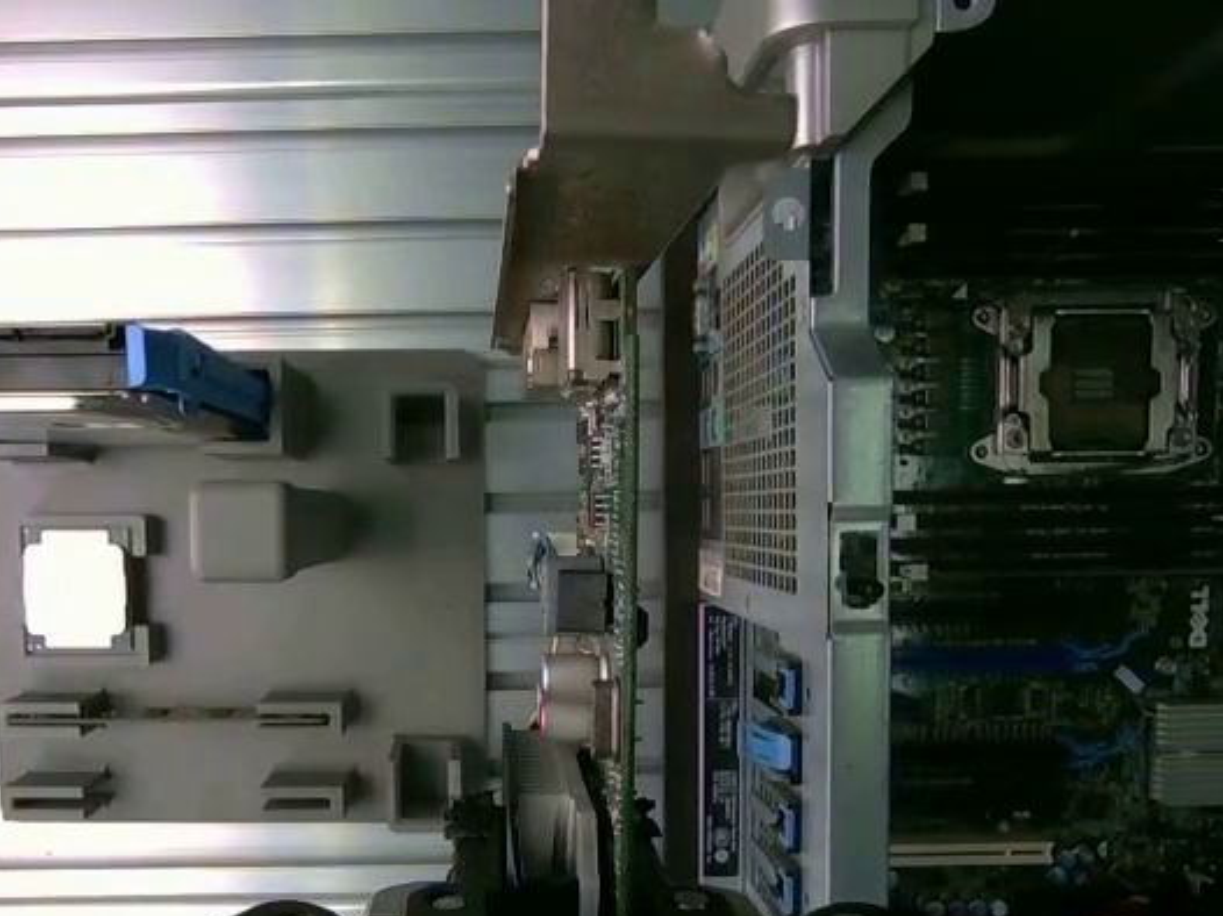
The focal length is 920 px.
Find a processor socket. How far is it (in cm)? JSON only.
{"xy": [1098, 370], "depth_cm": 37.9}
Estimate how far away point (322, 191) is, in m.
0.40
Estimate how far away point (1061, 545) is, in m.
0.39
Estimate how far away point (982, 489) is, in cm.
38.4
